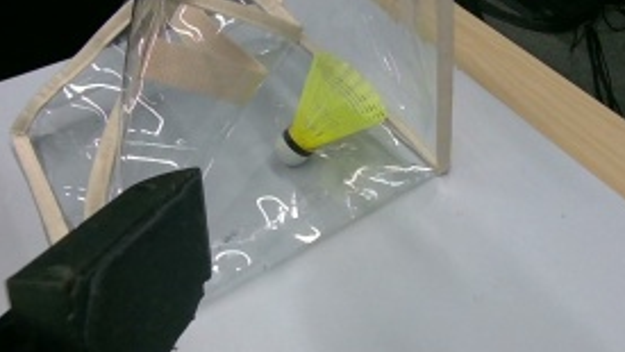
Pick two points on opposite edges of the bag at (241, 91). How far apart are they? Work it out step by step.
Physical size ~ 29.0 cm
Edge pixels: (39, 91), (451, 91)
Size in the image = 451 - 39 = 412 px
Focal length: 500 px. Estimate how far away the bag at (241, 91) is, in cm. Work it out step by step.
Distance = focal length * physical size / size in the image = 500 * 29.0 / 412 = 35.2 cm
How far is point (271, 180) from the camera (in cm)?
35.6
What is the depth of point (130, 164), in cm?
34.7
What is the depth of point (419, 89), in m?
0.388
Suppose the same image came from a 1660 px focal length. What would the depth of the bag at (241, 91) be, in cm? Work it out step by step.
Distance = focal length * physical size / size in the image = 1660 * 29.0 / 412 = 116.8 cm
